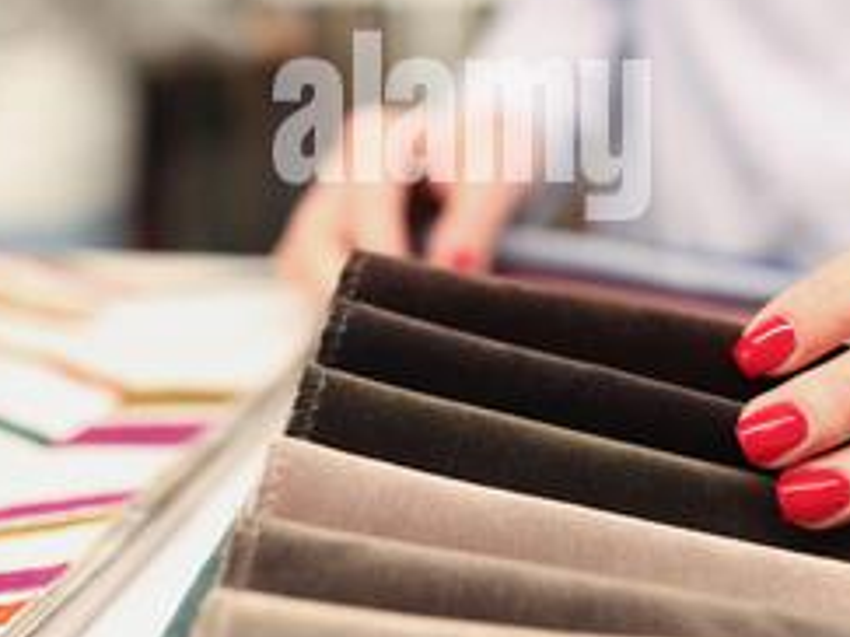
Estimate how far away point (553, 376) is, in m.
0.381
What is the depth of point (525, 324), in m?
0.405
